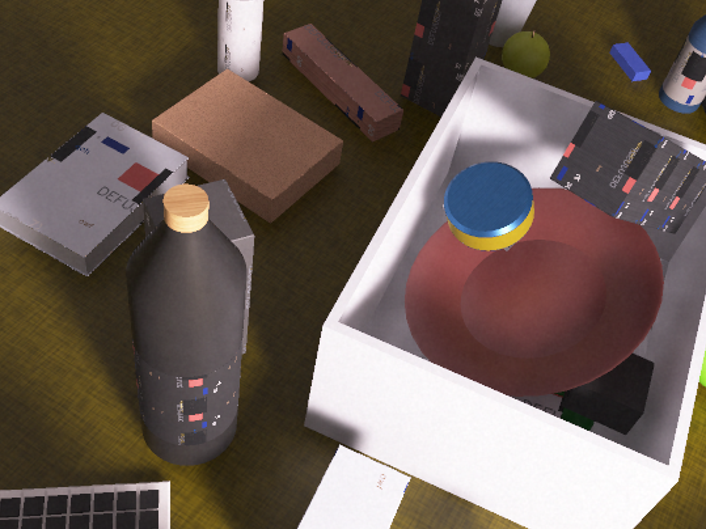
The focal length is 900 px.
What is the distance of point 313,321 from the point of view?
3.085ft

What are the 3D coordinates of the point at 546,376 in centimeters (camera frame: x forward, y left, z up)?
(79.7, -17.2, -9.9)

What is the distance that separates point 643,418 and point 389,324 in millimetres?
269

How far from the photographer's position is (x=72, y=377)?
0.863 metres

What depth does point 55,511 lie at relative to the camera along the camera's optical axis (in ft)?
2.509

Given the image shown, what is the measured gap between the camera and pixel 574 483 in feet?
2.449

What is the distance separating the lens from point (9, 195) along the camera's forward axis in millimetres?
948

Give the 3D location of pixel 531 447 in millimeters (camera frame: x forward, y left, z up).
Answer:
(734, -145, -149)

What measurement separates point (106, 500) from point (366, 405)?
236mm

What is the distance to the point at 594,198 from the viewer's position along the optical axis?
2.508 feet

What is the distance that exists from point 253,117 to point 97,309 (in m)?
0.298

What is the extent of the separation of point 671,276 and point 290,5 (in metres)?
0.639

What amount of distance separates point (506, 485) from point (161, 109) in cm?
61.7

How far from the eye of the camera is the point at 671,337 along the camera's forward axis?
0.875 m

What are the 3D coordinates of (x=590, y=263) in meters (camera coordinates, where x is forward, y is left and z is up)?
(0.870, -0.229, 0.001)

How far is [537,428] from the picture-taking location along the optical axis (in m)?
0.712

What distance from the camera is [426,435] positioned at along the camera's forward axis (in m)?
0.787
